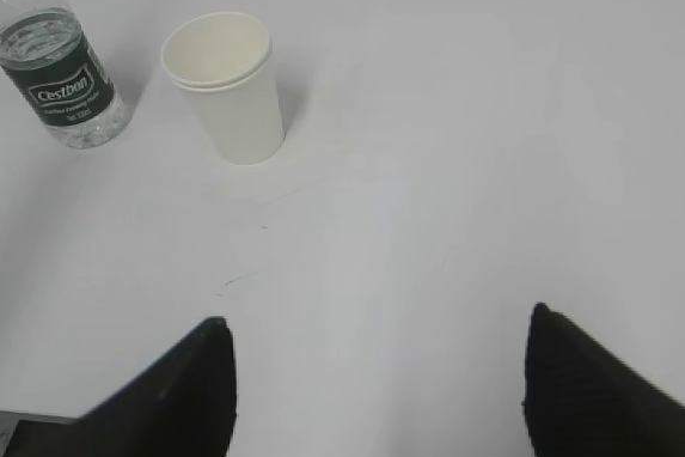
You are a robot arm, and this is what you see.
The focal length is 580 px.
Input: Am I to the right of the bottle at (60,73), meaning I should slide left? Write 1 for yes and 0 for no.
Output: 1
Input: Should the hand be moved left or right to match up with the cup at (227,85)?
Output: left
